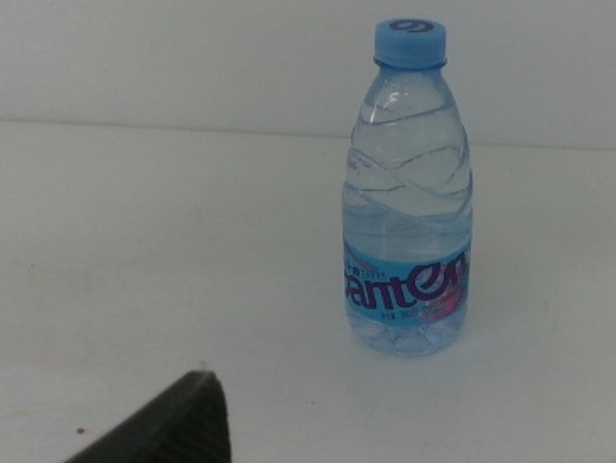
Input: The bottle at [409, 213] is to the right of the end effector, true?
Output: No.
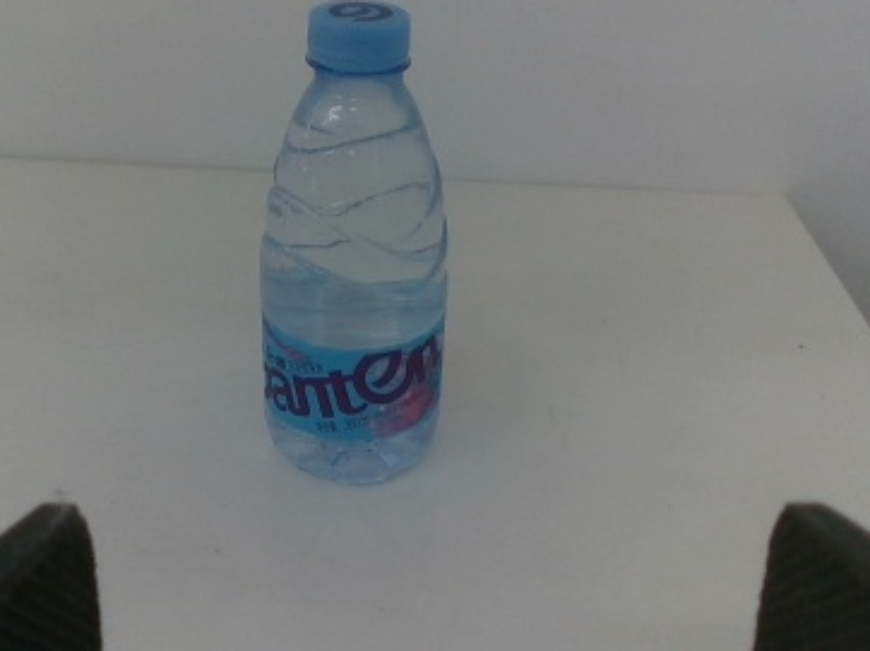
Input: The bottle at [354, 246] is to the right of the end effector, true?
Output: No.
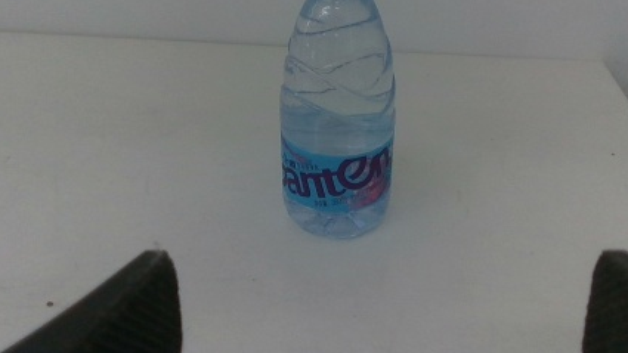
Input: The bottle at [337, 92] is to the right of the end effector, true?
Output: No.
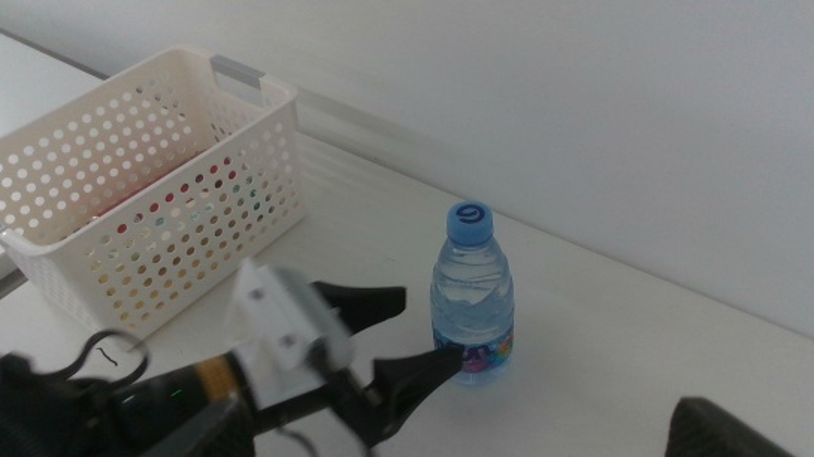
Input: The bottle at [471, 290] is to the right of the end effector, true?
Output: Yes.
